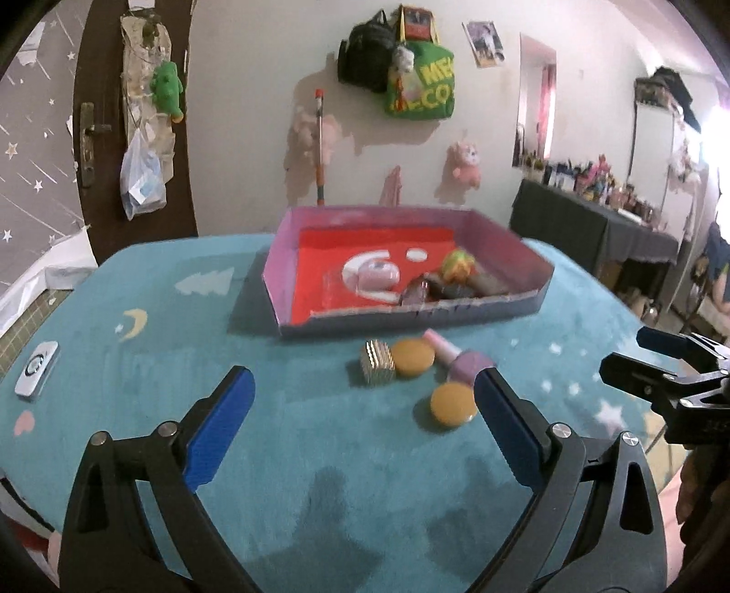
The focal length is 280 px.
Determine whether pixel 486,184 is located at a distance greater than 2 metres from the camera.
No.
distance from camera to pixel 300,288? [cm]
33.8 centimetres.
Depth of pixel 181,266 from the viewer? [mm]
386 millimetres.
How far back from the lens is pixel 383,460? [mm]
164 millimetres.
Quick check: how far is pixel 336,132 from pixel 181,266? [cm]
105.3 centimetres.
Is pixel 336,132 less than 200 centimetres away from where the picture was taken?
Yes.
